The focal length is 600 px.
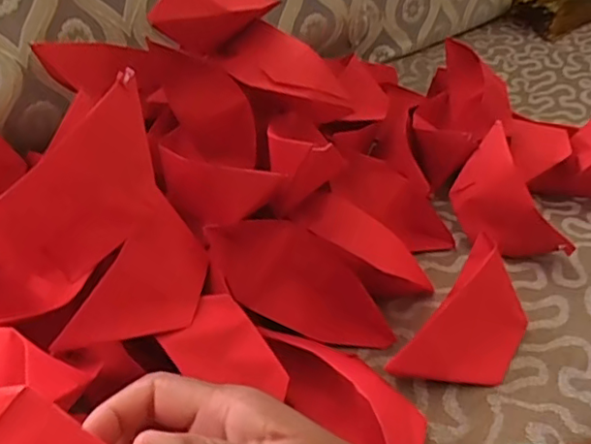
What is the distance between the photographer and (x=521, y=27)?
95.9cm

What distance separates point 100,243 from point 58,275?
0.110ft

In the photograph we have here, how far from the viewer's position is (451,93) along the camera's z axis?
0.68 meters

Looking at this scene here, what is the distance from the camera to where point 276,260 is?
469 millimetres

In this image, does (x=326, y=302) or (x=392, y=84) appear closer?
(x=326, y=302)

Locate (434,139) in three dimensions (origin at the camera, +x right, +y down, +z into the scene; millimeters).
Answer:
(142, -85, 615)

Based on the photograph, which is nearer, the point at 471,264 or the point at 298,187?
the point at 298,187

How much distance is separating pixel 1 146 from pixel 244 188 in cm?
25.8

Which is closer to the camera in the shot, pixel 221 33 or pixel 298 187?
pixel 298 187

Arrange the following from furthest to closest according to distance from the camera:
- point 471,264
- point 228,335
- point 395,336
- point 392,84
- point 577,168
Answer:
1. point 392,84
2. point 577,168
3. point 471,264
4. point 395,336
5. point 228,335

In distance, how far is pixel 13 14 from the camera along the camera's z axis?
0.56 metres

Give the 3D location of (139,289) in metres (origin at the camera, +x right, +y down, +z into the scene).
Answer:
(-0.099, 0.043, 0.381)

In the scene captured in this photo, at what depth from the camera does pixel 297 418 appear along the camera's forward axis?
251 millimetres

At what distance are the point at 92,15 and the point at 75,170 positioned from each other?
0.32 m

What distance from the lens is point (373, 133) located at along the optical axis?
72.6cm

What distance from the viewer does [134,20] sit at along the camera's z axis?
24.99 inches

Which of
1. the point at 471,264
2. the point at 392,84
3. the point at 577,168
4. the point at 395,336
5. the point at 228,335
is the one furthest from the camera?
the point at 392,84

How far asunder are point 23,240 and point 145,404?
15.4cm

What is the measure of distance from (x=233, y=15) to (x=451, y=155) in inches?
10.24

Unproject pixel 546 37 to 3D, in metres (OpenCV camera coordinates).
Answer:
(0.390, -0.286, 0.932)

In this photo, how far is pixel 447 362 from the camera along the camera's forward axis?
436mm

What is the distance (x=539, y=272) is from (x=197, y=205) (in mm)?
313

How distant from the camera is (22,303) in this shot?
378mm
